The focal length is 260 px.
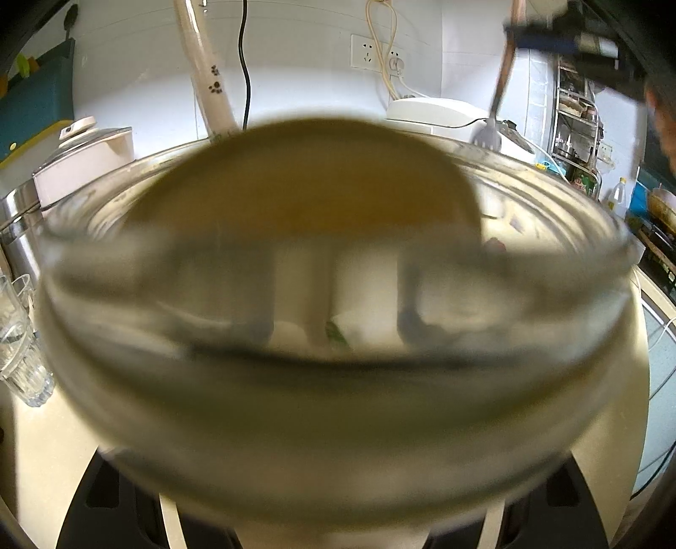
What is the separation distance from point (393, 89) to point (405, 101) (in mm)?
147

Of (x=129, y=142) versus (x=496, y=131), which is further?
(x=496, y=131)

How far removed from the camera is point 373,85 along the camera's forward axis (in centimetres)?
47.1

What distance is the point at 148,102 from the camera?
0.269 metres

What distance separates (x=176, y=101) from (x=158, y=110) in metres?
0.035

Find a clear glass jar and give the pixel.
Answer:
[338, 380]

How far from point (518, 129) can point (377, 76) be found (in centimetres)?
38.0

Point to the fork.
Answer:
(500,83)

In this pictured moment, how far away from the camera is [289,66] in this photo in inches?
14.27

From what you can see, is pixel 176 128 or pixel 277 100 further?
pixel 277 100

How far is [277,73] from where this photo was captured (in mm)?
362

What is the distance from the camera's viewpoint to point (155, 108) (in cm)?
28.3

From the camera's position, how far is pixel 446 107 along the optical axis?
34.3cm

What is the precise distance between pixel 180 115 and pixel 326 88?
0.297m

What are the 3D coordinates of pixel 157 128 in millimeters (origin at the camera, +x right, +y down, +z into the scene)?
(-293, -266, 306)

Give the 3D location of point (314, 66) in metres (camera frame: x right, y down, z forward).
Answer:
(-0.032, -0.442, 0.385)

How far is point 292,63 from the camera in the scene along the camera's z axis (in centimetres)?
36.1

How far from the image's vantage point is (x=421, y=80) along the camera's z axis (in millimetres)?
512
